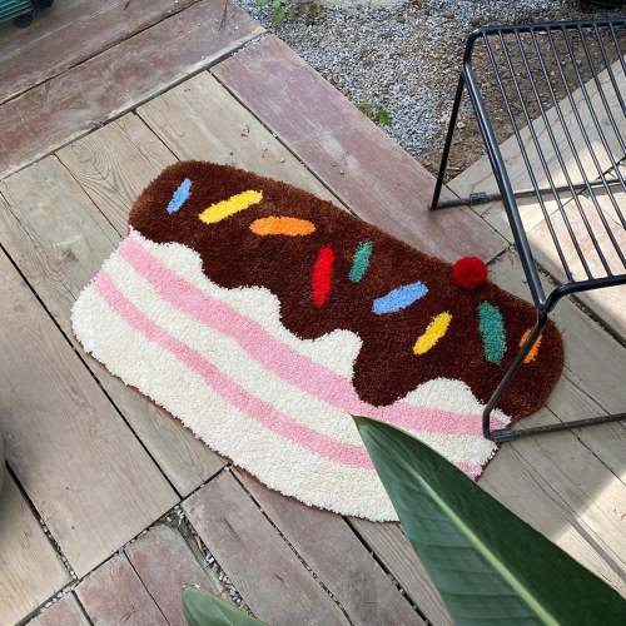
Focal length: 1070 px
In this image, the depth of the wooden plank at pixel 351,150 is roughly 6.4 ft.
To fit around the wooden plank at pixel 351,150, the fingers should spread 0.4 ft.
